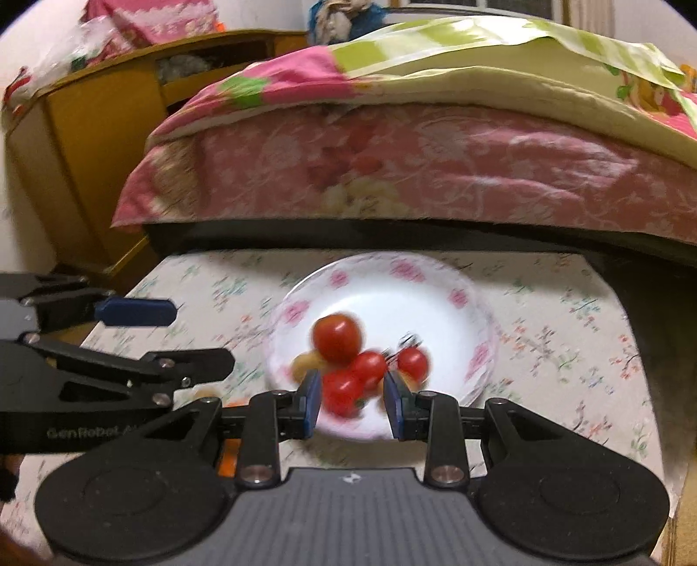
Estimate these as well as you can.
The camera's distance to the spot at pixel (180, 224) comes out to 40 cm.
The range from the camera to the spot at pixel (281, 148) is 31 cm.
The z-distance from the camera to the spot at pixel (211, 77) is 79 cm.
